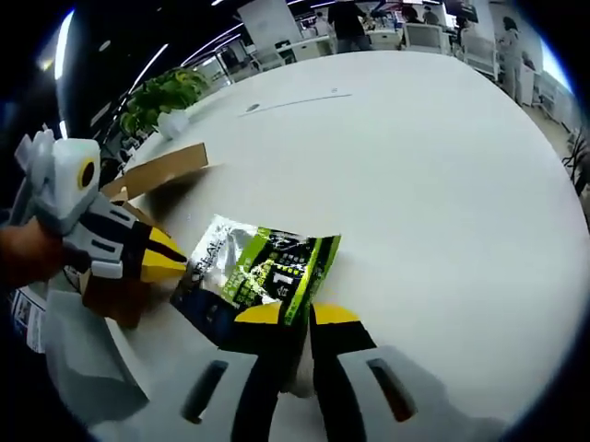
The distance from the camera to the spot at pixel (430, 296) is 10.2cm.
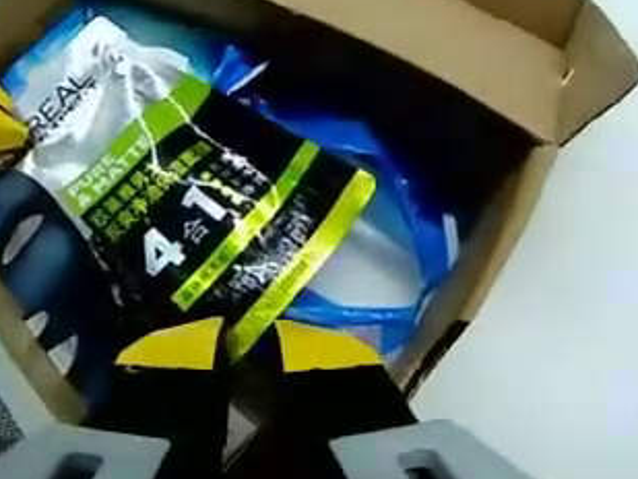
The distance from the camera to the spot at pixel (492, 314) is 19.6cm.
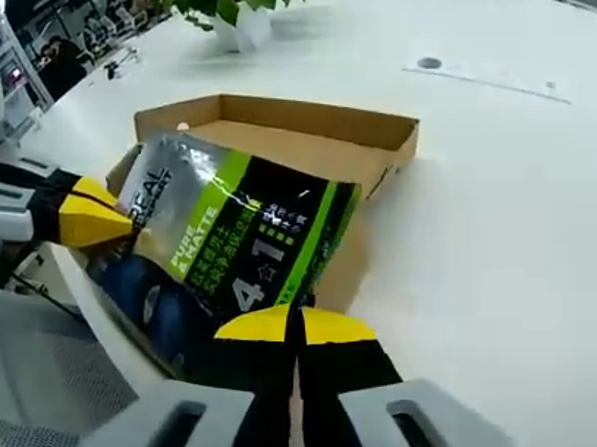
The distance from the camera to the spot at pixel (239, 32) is 62.3cm.
